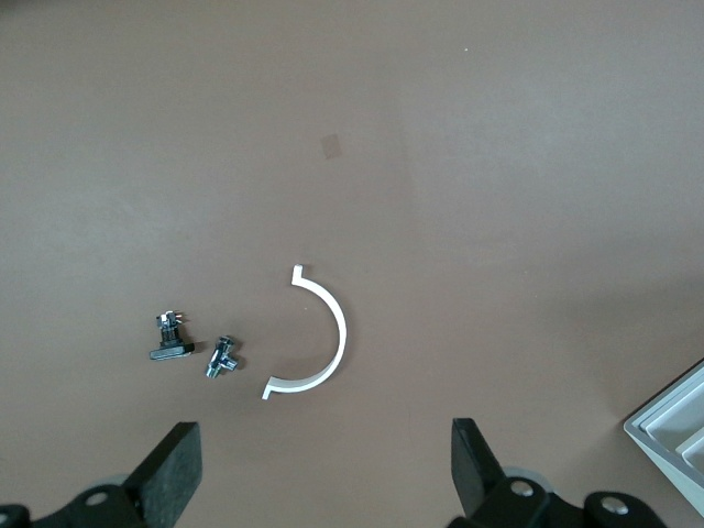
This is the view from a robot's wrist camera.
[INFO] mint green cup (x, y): no mint green cup in this image
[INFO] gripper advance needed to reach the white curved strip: 41.7 cm
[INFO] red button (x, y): no red button in this image
